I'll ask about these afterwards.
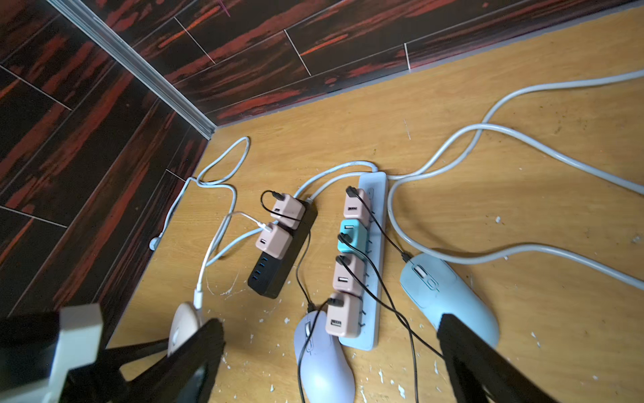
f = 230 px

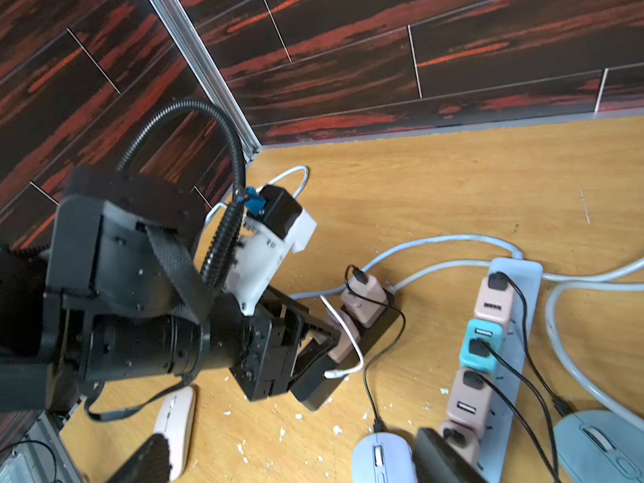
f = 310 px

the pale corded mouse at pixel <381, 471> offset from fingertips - Right: 8 centimeters / down: 18 centimeters / forward: 11 centimeters
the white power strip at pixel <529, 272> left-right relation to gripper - Right
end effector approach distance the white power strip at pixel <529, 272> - 22 centimeters
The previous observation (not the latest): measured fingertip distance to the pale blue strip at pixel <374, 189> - 27 centimeters
